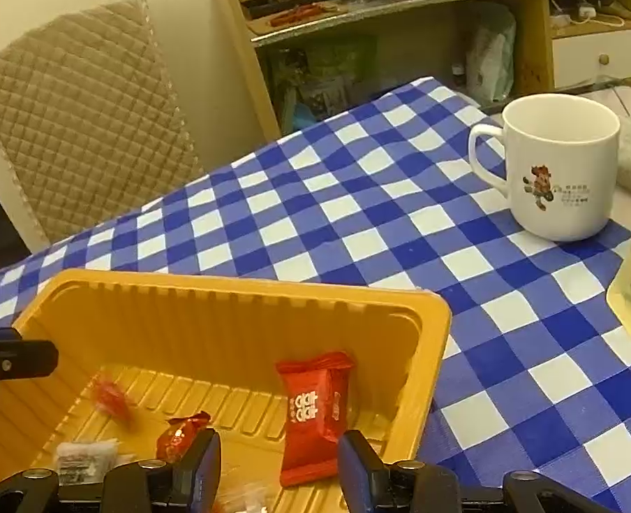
distance camera the spot at pixel (x=373, y=44)
I need it in cm. Just the number. Answer: 125.6
Compare the spot at pixel (x=146, y=96) with the spot at pixel (x=273, y=375): which one is closer to the camera? Answer: spot at pixel (x=273, y=375)
Say the depth of the spot at pixel (x=581, y=168). I need it in cm. Just the number. Answer: 29.9
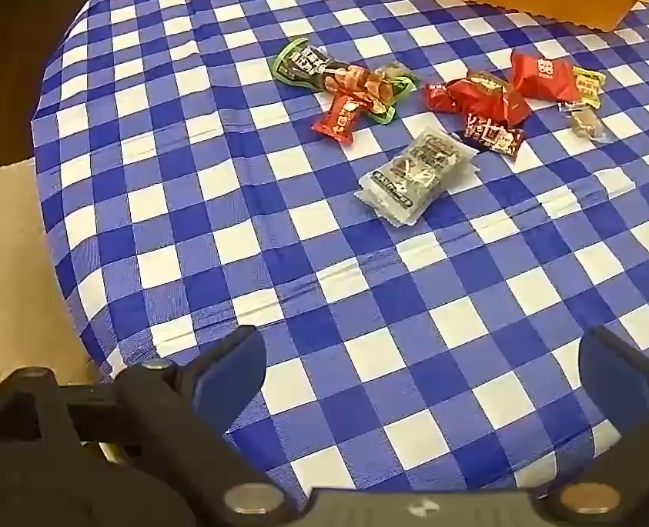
distance camera the spot at pixel (x=296, y=206)
I need it in cm. Just the number. Answer: 39.9
Compare the spot at pixel (x=112, y=321) with the spot at pixel (x=125, y=179): which one is closer to the camera? Answer: spot at pixel (x=112, y=321)
Say the depth of the spot at pixel (x=630, y=392). I need it in cm. Just the number. Answer: 9.9
